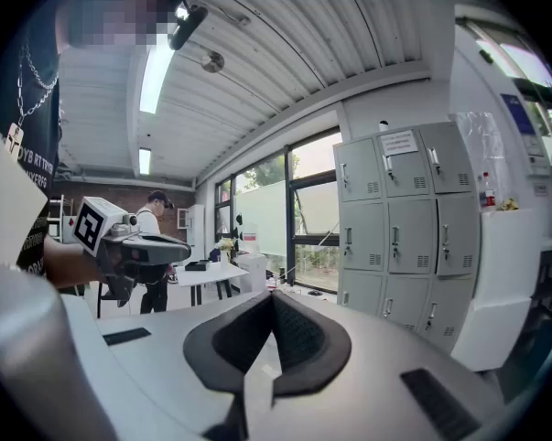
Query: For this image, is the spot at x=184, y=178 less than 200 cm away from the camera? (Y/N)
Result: N
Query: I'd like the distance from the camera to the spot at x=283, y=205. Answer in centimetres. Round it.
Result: 227 cm
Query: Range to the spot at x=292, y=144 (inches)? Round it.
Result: 85 in
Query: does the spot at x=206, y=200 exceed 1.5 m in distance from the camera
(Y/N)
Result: Y
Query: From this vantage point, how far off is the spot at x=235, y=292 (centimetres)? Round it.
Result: 247 cm
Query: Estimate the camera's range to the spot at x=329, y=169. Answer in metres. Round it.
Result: 1.78 m
